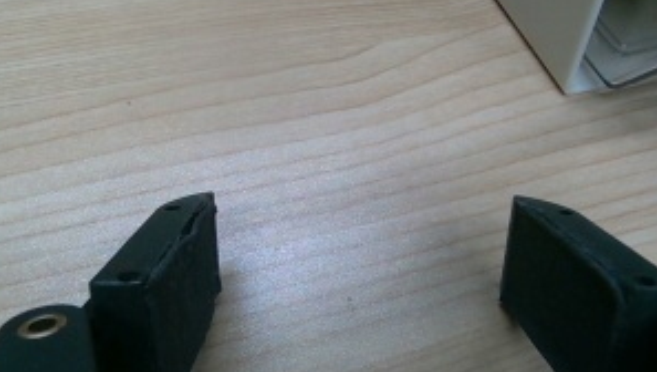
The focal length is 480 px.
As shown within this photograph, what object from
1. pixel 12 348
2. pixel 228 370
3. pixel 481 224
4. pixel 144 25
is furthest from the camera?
pixel 144 25

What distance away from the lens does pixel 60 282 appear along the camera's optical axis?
0.106 meters

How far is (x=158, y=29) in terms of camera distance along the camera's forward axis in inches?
5.85

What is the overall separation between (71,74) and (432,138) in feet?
0.343

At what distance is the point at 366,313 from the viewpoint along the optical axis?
0.105 metres

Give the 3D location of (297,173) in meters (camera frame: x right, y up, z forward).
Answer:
(-0.008, 0.003, 0.123)

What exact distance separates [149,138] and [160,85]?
1.9 centimetres

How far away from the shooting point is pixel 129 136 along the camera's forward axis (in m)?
0.127

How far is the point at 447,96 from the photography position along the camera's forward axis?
13.9 centimetres

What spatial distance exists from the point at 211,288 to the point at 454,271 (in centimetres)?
5.5

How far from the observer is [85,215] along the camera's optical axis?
4.51 inches

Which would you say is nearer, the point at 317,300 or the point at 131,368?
the point at 131,368

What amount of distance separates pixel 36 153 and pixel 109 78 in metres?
0.030

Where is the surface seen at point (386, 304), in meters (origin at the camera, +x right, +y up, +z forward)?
(0.013, -0.026, 0.106)

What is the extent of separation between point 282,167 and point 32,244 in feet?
0.204

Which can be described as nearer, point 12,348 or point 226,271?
point 12,348

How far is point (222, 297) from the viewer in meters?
0.106

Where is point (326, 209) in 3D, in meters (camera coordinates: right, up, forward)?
(-0.001, -0.006, 0.118)

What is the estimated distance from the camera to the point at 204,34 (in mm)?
148

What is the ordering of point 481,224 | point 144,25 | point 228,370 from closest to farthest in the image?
point 228,370, point 481,224, point 144,25

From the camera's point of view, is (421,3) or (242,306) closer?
(242,306)

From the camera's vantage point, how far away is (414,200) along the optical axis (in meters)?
0.120

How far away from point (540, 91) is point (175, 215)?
11.0 cm
